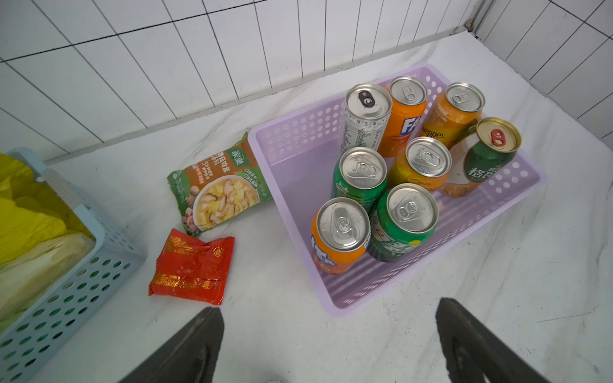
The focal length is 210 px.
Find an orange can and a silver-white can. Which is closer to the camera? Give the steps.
Orange can: pixel (341, 222), depth ~ 21.3 cm
Silver-white can: pixel (367, 105), depth ~ 24.3 cm
Comparison: 21.3 < 24.3
Answer: orange can
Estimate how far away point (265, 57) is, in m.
0.428
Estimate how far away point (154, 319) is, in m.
0.275
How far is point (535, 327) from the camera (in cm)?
28.3
